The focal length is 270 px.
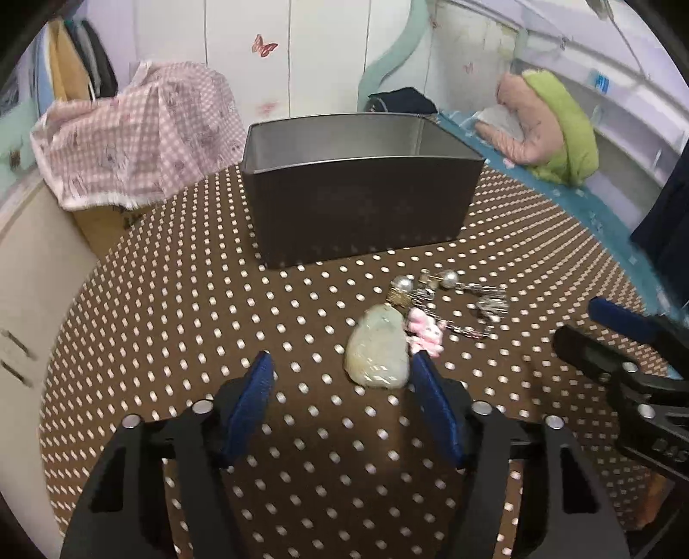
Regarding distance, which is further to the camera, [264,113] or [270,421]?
[264,113]

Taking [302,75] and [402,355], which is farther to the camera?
[302,75]

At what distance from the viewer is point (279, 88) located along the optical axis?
1.04 m

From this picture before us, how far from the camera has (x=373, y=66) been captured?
3.459 ft

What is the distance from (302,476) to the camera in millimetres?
93

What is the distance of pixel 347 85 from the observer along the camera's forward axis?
1137 mm

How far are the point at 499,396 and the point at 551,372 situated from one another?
4.5 cm

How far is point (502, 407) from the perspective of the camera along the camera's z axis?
0.366ft

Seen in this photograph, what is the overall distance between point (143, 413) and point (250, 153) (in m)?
0.16

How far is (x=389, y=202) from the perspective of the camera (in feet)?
0.48

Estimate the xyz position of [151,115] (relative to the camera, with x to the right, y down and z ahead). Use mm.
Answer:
(-457, -406, 397)

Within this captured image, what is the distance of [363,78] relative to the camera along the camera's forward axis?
1.10 metres

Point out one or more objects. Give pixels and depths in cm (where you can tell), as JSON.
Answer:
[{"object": "silver chain bracelet", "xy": [482, 312]}, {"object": "brown polka-dot table", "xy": [194, 300], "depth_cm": 14.9}, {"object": "dark open metal box", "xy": [359, 211], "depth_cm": 14.7}, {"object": "pink checked cloth", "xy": [141, 129]}, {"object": "pale green jade pendant", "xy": [377, 352], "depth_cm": 12.3}, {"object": "pink charm", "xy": [426, 332], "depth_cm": 13.3}]

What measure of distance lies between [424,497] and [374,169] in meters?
0.16

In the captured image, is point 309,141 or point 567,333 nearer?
point 567,333

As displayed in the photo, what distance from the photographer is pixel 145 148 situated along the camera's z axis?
17.26 inches

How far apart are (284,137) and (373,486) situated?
0.23 meters

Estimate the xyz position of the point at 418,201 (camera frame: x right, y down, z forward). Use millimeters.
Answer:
(44, -52, 151)
